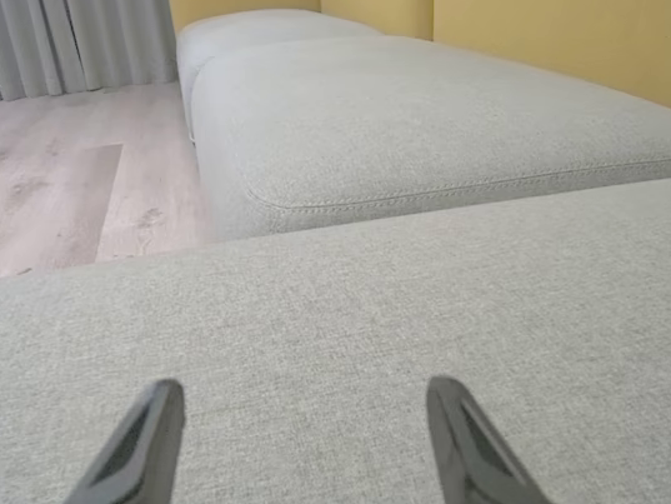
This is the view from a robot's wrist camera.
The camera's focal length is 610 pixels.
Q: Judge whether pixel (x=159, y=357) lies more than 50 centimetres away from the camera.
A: No.
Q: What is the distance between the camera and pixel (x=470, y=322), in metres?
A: 0.259 metres.
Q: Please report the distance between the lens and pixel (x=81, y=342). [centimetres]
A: 27.2 centimetres.
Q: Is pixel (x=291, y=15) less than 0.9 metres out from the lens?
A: No.
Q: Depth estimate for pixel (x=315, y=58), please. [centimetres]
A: 114.5 centimetres.
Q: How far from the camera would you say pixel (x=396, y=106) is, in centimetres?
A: 74.7 centimetres.
